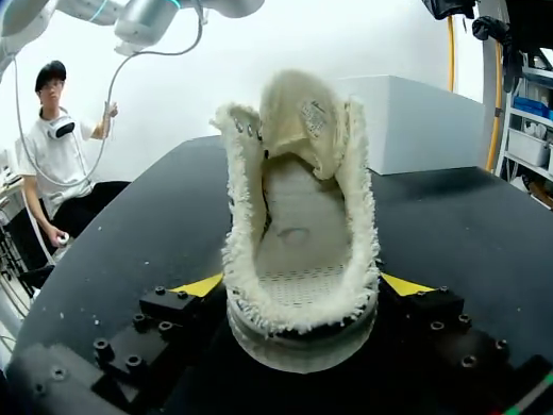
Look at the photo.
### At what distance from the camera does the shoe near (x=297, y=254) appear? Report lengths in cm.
13.9

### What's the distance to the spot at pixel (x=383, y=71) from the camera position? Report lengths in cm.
126.5

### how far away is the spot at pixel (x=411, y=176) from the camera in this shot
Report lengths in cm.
28.1

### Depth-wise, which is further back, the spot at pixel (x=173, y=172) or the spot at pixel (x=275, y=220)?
spot at pixel (x=173, y=172)

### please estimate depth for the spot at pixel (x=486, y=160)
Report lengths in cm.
133.5

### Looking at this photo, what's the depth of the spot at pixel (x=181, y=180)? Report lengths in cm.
30.9

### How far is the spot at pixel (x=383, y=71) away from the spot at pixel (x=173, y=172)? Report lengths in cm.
159.8

